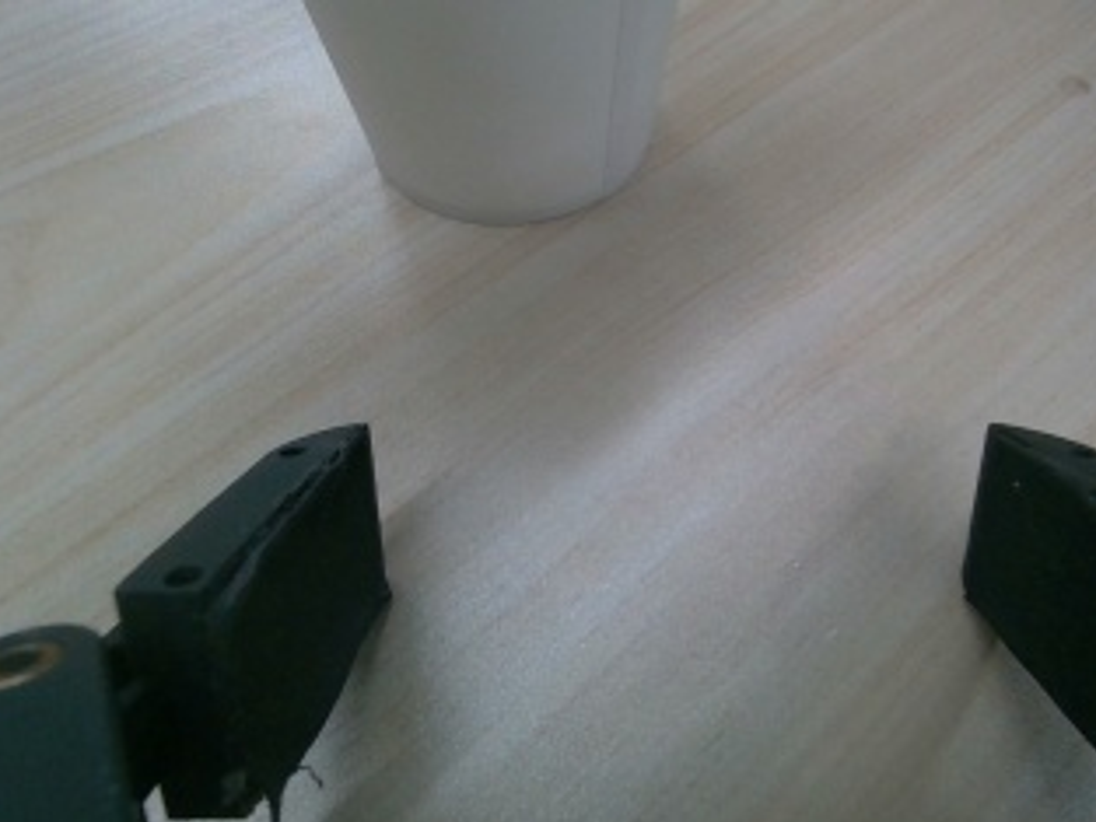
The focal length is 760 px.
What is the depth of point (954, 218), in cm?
13.7
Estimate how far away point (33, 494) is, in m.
0.111
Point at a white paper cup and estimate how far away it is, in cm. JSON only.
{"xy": [502, 89], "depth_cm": 10.9}
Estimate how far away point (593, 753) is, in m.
0.093
